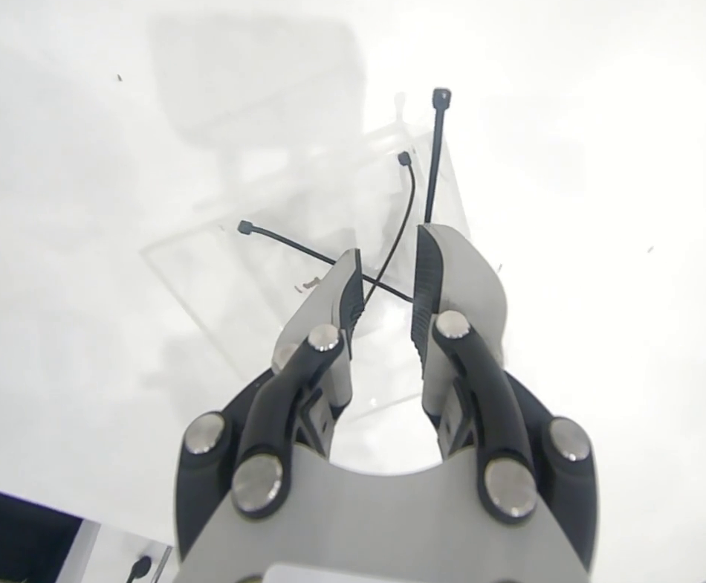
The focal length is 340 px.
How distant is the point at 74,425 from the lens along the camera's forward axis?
0.191 m

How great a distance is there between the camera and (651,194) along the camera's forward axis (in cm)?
13.5

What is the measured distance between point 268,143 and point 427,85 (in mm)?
64

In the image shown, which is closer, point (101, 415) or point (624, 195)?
point (624, 195)

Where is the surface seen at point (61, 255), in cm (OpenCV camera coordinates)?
(-11.4, -1.6, 14.4)

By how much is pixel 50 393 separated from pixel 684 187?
31.1 cm

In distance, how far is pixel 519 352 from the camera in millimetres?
179

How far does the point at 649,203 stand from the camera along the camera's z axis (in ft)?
0.449

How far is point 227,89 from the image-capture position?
4.44 inches

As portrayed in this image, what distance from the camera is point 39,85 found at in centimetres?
11.2

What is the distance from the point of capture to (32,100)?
0.115 meters

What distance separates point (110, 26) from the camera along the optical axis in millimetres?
104

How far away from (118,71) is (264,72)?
0.154 feet

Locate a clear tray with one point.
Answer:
(209, 276)

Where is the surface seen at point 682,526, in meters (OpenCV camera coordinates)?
(0.281, 0.197, 0.281)

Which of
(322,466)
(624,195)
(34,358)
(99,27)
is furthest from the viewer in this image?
(34,358)

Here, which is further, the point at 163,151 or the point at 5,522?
the point at 5,522

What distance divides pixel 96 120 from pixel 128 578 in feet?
5.854
